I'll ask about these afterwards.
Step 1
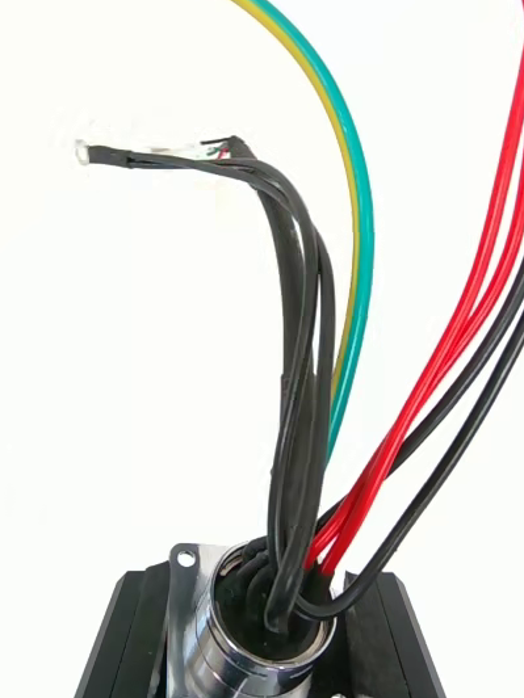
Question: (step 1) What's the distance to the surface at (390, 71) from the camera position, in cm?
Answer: 14.9 centimeters.

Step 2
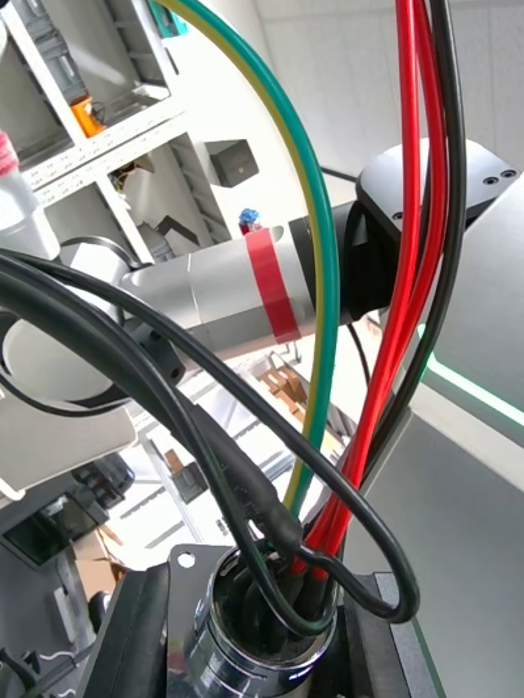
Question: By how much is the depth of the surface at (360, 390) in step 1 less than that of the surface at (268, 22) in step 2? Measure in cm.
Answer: 259.2 centimeters.

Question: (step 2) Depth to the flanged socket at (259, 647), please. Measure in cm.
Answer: 8.3 centimeters.

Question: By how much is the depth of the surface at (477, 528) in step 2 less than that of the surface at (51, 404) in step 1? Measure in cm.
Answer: 6.0 centimeters.

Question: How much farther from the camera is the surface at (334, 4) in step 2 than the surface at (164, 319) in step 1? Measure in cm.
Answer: 208.1 centimeters.

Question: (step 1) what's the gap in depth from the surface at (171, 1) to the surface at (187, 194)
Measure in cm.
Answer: 2.4 centimeters.

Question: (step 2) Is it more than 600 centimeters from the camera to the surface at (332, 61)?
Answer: No.

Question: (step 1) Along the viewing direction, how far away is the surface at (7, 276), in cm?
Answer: 21.9 centimeters.

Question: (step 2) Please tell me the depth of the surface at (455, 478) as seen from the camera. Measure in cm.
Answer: 19.4 centimeters.

